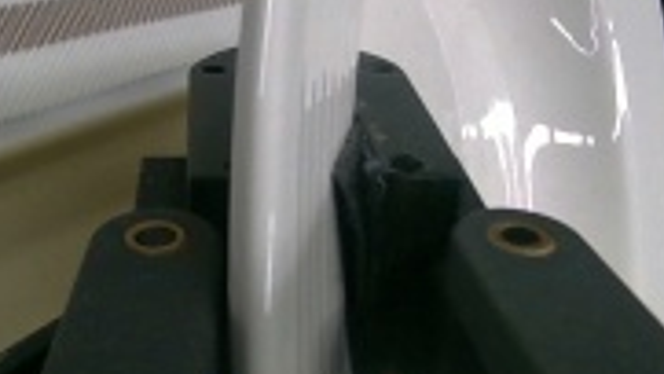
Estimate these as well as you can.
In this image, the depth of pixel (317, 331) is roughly 3.1 in.
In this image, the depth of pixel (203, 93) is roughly 3.9 in.
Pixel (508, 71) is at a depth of 7.7 in.
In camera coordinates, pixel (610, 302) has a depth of 2.7 in.
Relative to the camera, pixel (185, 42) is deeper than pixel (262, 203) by 6.0 in.
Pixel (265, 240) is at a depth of 2.8 in.
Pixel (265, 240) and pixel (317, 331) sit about 0.5 in from each other.
